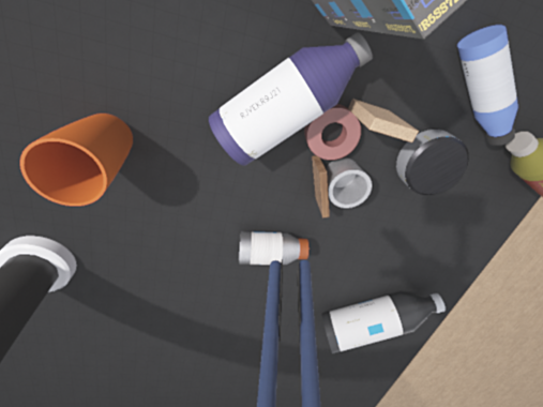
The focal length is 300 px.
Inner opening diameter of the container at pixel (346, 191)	4.5 cm
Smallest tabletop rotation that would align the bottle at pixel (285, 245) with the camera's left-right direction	6°
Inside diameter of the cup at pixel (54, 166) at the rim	6.3 cm
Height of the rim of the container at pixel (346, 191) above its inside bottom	3.9 cm
